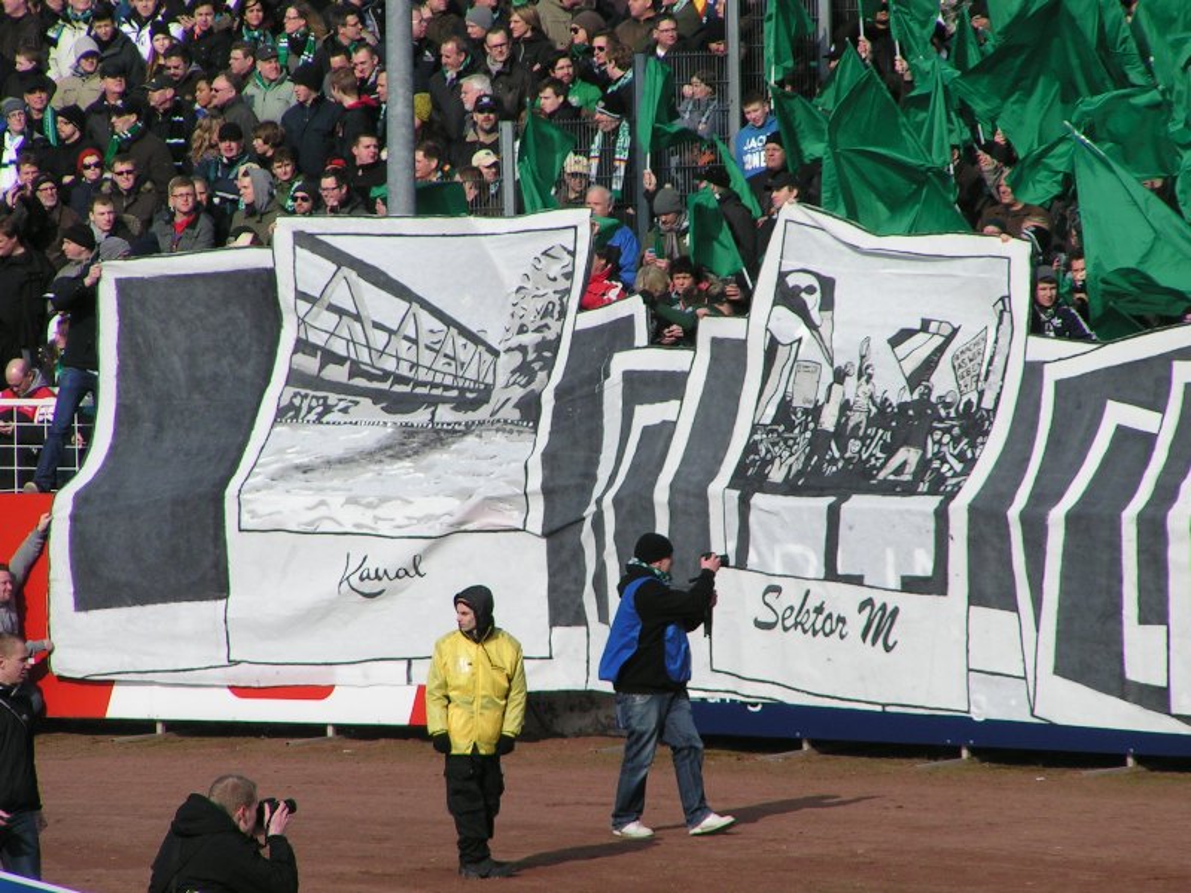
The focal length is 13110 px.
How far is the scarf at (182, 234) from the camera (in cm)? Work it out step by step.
Edges: (184, 213), (184, 252)
Real span ≈ 27.3 cm
Apparent span = 252 - 213 = 39 px
Distance from the camera = focal length * real span / apparent span = 13110 * 27.3 / 39 = 9177.0 cm
